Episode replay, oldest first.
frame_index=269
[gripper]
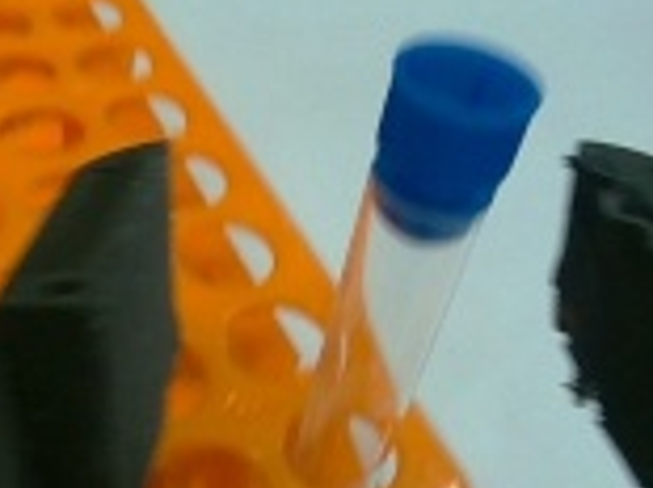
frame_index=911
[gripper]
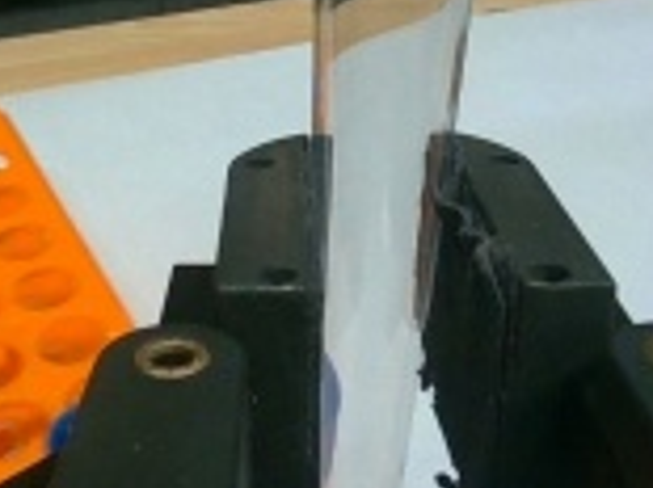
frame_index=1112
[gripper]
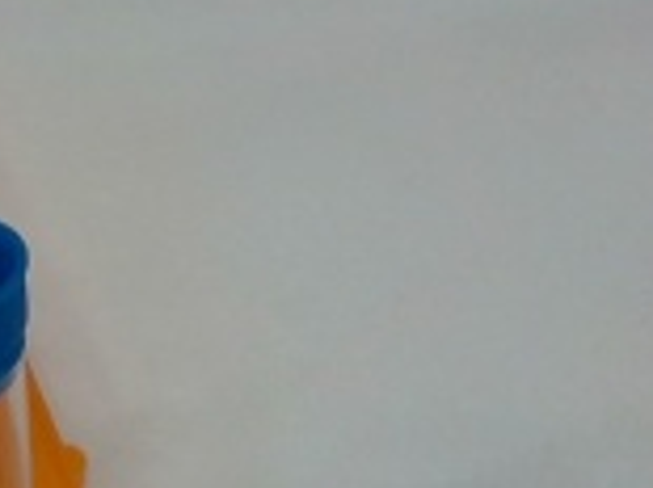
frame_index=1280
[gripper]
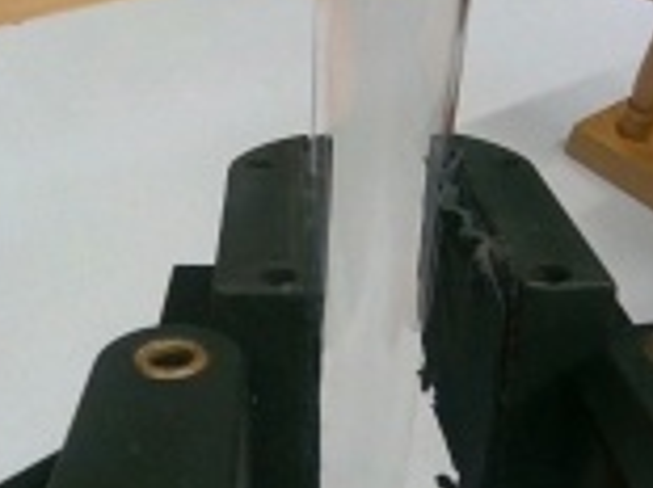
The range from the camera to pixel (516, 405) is 3.1 in.
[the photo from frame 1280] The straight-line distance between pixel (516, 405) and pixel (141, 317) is 8.7 in.
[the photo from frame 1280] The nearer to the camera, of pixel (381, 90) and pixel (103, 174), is pixel (381, 90).
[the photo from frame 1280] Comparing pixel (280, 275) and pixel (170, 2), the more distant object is pixel (170, 2).
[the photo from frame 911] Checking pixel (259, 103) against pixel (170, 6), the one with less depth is pixel (259, 103).
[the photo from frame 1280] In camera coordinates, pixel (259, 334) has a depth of 3.1 in.
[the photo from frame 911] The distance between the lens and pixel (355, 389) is 3.6 in.
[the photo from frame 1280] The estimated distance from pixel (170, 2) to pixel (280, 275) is 15.2 in.
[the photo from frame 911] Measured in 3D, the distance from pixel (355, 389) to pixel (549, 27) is 19.7 in.
